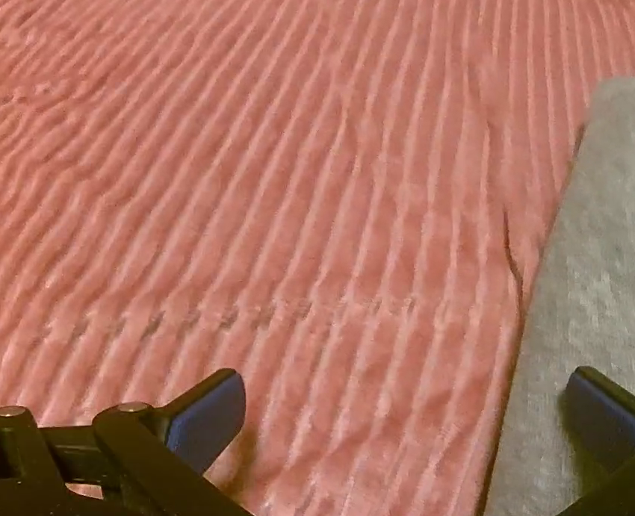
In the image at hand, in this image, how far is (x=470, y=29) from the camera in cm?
34.4

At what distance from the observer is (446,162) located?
10.21 inches

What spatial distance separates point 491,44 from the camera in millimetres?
339

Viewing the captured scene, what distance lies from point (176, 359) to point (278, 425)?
0.137 feet

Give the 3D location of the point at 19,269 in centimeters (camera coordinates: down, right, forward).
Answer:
(0.5, -12.0, 20.3)

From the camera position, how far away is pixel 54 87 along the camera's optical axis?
272mm

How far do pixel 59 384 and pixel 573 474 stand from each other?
165 mm

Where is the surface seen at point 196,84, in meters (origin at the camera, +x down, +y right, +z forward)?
(-0.088, -0.064, 0.280)

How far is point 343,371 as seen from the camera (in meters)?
0.192

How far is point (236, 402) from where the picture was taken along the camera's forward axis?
0.138 m

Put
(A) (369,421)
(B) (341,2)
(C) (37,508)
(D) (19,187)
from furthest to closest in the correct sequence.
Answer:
1. (B) (341,2)
2. (D) (19,187)
3. (A) (369,421)
4. (C) (37,508)

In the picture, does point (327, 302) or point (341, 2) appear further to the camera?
point (341, 2)

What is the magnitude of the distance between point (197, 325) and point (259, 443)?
4.8cm

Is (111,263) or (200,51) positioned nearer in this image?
(111,263)

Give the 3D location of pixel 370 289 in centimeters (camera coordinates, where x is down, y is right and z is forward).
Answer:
(1.2, 2.0, 21.2)

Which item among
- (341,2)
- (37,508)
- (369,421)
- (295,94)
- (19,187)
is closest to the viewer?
(37,508)

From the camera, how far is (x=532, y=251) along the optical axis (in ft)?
0.750

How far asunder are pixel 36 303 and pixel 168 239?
59 millimetres

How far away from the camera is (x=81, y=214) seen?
222mm

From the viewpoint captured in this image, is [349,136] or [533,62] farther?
[533,62]

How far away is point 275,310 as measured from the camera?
8.05 inches

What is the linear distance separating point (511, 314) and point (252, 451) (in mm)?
108

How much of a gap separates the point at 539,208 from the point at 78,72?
25.0 cm
